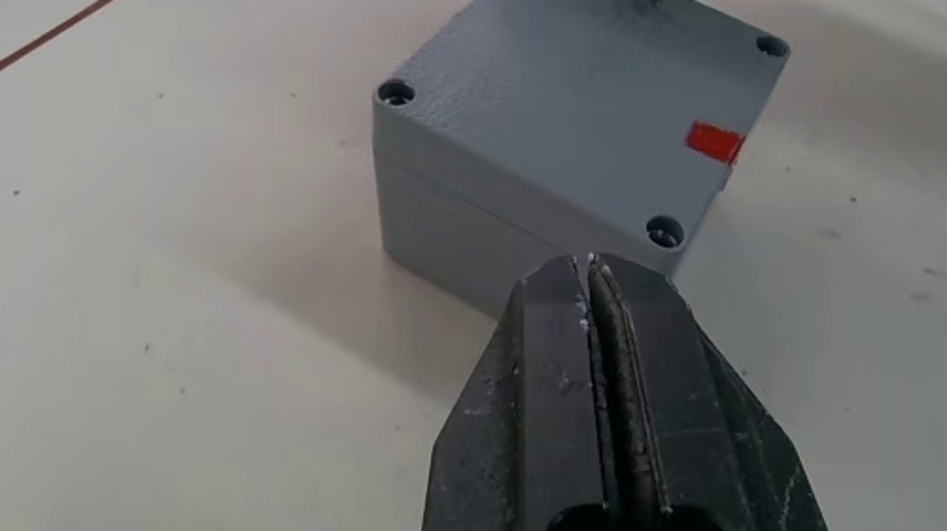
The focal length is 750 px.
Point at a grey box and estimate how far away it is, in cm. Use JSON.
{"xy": [577, 112], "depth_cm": 15.7}
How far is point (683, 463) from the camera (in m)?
0.061
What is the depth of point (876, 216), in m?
0.222
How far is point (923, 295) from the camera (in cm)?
20.5
